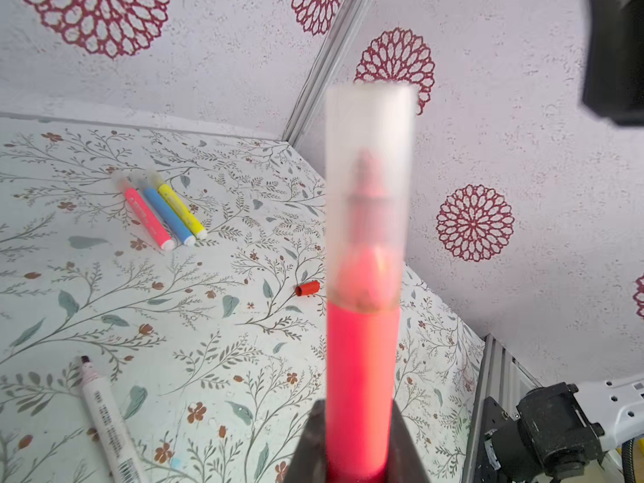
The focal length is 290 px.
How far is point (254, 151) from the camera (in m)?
0.661
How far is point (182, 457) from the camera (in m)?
0.243
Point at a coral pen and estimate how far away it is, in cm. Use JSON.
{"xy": [368, 110], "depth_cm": 4.9}
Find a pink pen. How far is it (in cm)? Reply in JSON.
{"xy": [138, 206], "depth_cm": 37.1}
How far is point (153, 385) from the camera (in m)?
0.265
